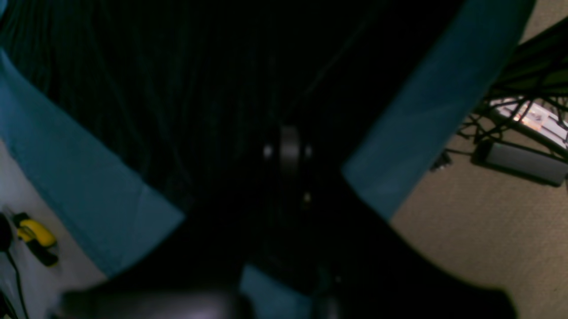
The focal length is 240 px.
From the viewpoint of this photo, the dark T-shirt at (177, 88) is 0.17 meters away.
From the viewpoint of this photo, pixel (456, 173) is 0.63 meters away.
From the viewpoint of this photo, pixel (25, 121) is 0.28 meters away.
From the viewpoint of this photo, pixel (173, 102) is 0.17 meters away.
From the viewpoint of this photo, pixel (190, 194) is 0.18 meters away.
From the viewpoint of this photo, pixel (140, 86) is 0.18 meters away.
